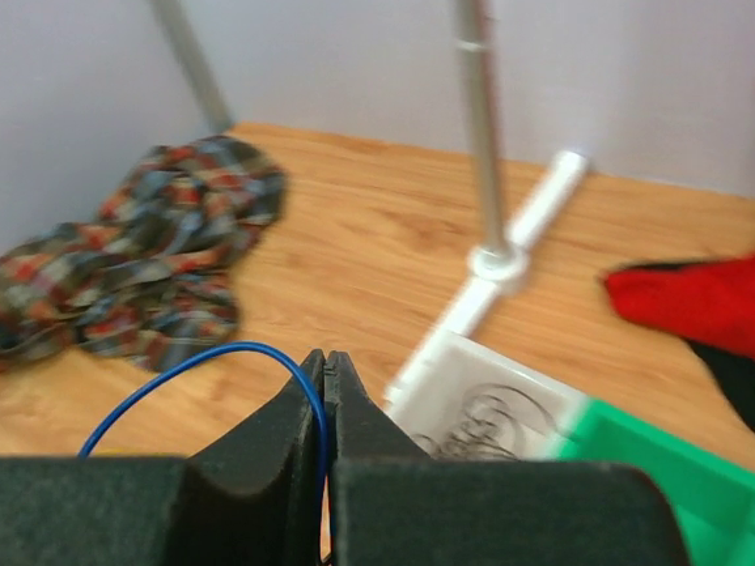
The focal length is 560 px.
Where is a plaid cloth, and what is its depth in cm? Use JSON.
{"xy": [113, 288], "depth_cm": 62.0}
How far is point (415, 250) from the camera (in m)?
0.64
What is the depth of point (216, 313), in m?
0.62
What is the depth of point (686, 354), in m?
0.48
